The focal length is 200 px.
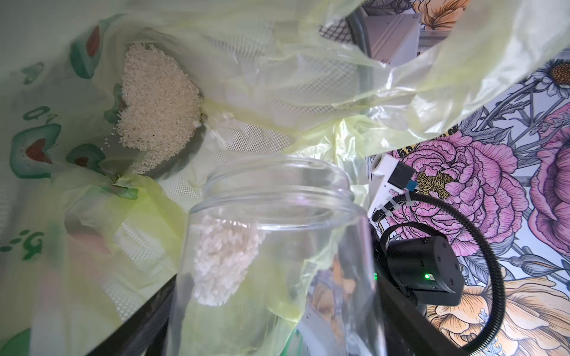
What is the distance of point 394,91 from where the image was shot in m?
0.124

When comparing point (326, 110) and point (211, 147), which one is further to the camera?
point (211, 147)

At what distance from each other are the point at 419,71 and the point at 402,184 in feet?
0.667

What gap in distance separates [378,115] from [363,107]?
0.038 feet

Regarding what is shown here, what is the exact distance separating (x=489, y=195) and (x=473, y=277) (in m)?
0.219

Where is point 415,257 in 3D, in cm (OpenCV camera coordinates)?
(17.2, 10.0, 25.2)

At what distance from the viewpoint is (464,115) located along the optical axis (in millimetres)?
111

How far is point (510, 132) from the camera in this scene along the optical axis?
0.512m

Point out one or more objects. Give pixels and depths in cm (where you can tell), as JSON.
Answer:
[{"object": "thin crinkled bag", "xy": [400, 92], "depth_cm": 12.3}, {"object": "open jar", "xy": [277, 246]}]

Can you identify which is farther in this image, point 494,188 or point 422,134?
point 494,188

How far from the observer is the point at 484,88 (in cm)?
9.7

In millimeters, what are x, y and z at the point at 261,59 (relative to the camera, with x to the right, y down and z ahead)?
(-14, -83, 157)

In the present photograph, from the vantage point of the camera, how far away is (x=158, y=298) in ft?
0.248

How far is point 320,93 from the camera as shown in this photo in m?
0.150

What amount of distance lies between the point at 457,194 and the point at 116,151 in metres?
0.803

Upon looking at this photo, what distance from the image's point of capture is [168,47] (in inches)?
9.26

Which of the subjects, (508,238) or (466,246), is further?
(466,246)

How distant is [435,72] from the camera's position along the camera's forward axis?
106 millimetres
